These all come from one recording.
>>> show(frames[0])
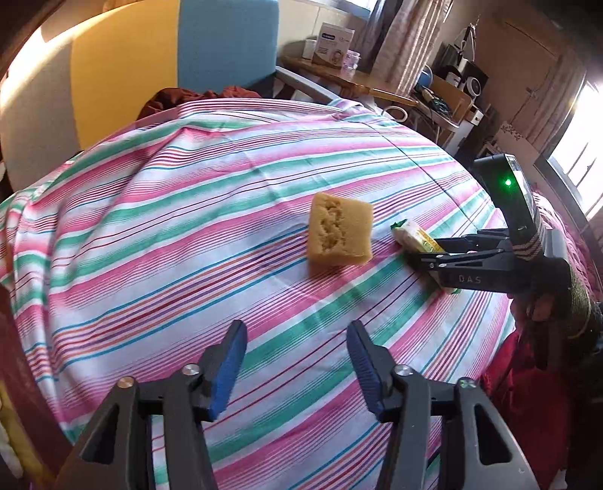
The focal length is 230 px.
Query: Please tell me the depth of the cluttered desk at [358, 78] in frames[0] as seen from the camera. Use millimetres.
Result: approx. 735 millimetres
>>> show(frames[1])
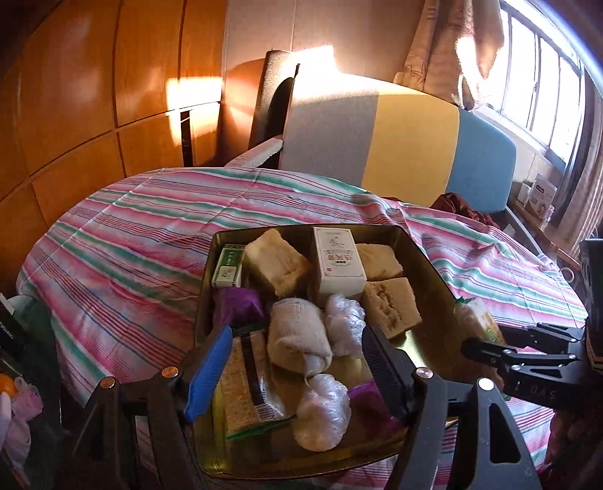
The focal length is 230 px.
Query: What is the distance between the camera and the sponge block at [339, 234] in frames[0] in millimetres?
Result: approx. 191 millimetres
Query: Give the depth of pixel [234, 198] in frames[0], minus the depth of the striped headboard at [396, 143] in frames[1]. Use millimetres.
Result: -557 millimetres
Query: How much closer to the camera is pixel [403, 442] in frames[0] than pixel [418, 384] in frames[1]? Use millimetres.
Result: 27 millimetres
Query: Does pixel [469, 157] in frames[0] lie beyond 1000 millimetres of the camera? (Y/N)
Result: Y
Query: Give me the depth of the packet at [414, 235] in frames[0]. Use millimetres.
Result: approx. 221 millimetres
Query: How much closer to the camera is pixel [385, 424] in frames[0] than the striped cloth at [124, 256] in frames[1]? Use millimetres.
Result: 167 millimetres
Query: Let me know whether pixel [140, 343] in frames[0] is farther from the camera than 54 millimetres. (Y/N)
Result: Y
